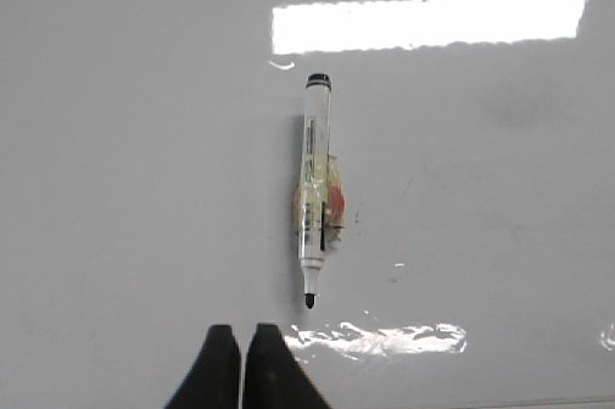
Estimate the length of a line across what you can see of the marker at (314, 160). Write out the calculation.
True size ≈ 13.6 cm
Edges: (311, 307), (317, 73)
Size in the image = √((317 - 311)² + (307 - 73)²) = 234 px
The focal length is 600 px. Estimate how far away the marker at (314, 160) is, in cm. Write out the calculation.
Depth = focal length · true size / size in the image = 600 · 13.6 / 234 = 34.9 cm
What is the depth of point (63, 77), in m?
0.380
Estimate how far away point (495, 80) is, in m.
0.389
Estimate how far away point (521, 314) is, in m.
0.343
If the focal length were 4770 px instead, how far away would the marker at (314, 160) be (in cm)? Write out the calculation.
Depth = focal length · true size / size in the image = 4770 · 13.6 / 234 = 277.2 cm
